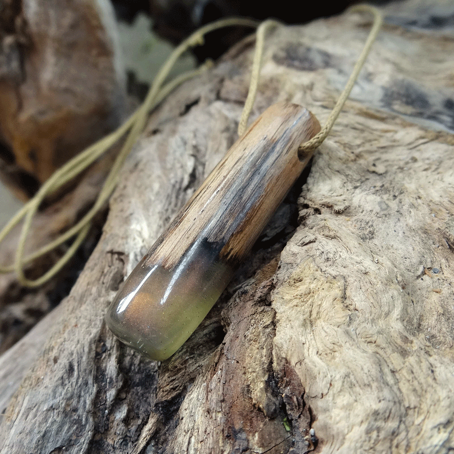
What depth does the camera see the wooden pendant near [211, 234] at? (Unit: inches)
The estimated depth of the wooden pendant near [211, 234] from the camera is 3.7 in.
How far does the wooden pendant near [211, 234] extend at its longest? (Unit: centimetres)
Along its longest axis, the wooden pendant near [211, 234] measures 5.0 cm.
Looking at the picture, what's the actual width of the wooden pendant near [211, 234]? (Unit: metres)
The width of the wooden pendant near [211, 234] is 0.013 m.
